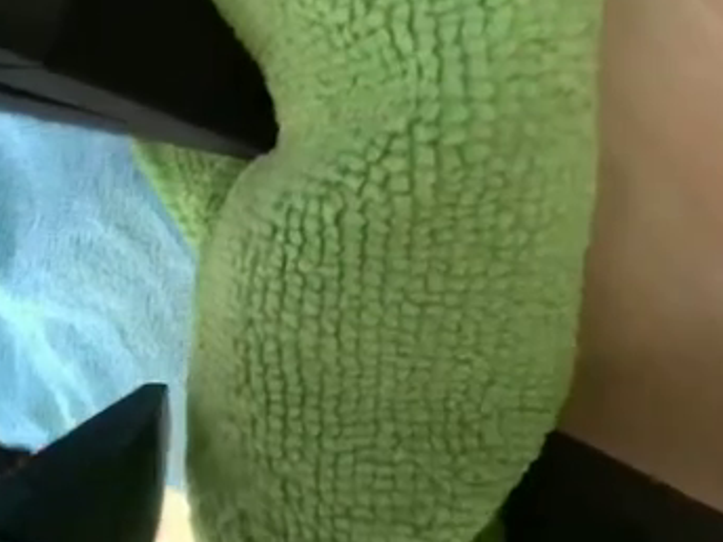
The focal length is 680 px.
> Estimate, in the real 3D scene, the distance from pixel (22, 473) to pixel (116, 89).
[a] 65 millimetres [b] 23 millimetres [c] 46 millimetres [d] 32 millimetres
c
> Let me know whether pixel (22, 473) is farther from the camera than 160 millimetres.
[a] No [b] Yes
a
> Pixel (116, 89) is less than 56 millimetres from camera, true?
[a] Yes [b] No
b
> What's the camera depth reading for pixel (28, 253)?
[a] 70 millimetres [b] 194 millimetres [c] 116 millimetres
b
> Can you measure pixel (503, 362) to pixel (64, 356)?
[a] 295 millimetres [b] 163 millimetres
b
